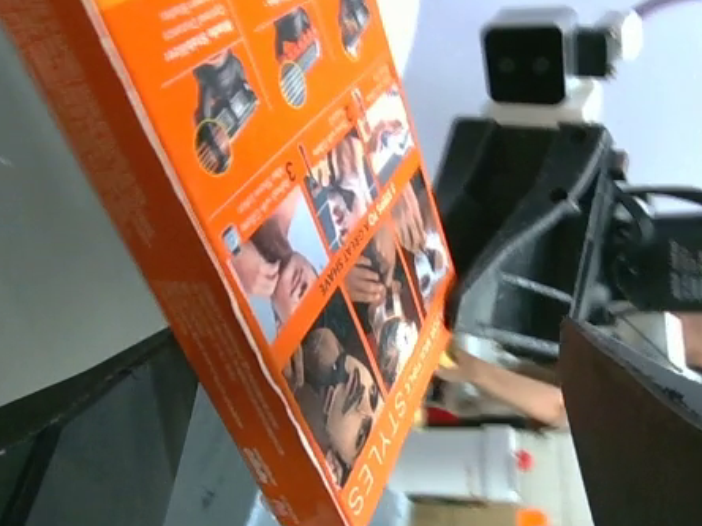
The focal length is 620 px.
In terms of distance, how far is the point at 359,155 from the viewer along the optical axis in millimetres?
159

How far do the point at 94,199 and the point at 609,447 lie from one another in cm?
24.5

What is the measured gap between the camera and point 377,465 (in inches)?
6.26

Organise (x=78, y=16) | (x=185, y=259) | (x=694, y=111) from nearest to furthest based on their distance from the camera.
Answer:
(x=78, y=16) < (x=185, y=259) < (x=694, y=111)

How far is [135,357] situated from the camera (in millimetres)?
118

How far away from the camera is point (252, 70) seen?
0.395ft

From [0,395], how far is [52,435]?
17.2 cm

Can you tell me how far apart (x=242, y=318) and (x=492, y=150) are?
206mm

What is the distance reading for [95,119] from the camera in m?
0.098

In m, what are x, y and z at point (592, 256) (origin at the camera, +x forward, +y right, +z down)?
(0.262, 0.104, -0.003)

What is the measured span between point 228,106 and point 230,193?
1.6 cm

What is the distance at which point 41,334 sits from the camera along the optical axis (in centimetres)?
25.0

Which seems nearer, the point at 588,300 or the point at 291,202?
the point at 291,202

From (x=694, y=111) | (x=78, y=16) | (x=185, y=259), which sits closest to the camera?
(x=78, y=16)

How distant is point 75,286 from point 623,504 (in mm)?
236

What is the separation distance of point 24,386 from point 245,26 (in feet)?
0.614

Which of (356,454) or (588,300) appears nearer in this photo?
(356,454)

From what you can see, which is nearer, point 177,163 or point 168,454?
point 177,163

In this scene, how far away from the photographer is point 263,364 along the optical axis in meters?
0.121

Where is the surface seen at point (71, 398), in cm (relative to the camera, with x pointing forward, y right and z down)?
(9.7, -4.3, 2.1)

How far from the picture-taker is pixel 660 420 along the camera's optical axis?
0.093 meters

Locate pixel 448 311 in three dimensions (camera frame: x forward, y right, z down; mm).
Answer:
(207, 33, 16)

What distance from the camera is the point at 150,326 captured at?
0.324 m
